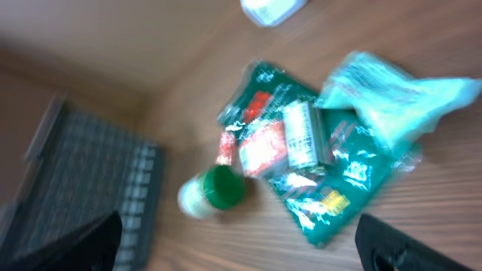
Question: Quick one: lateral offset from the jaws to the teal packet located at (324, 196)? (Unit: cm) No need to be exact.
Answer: right by 9 cm

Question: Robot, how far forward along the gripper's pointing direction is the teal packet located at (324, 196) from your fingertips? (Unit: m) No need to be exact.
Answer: approximately 0.14 m

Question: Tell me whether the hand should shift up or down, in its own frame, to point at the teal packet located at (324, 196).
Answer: down

